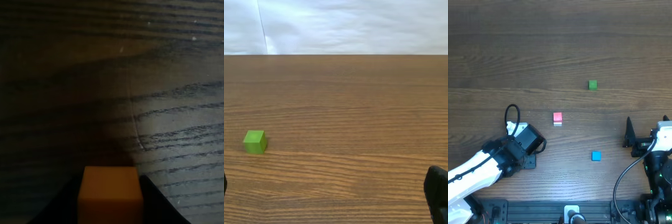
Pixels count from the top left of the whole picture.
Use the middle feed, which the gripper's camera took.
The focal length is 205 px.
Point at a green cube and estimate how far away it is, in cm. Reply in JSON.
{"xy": [254, 142], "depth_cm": 31.4}
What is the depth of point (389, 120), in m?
0.380
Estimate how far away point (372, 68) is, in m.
0.550
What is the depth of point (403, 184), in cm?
27.3
